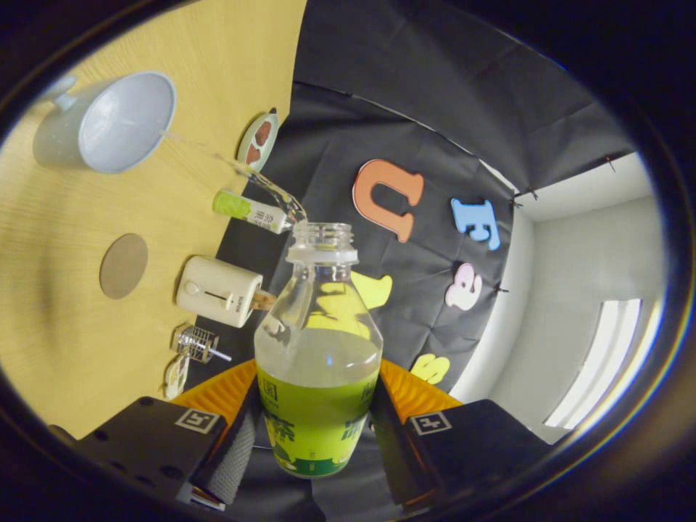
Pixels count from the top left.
the round brown coaster at 124,266 range from camera ... 0.24 m.
foreground pick, the spot at 390,101 vs the small green-and-white bottle at 251,210 ... The small green-and-white bottle at 251,210.
the spot at 341,394 compared to the spot at 165,367, nearer ... The spot at 341,394.
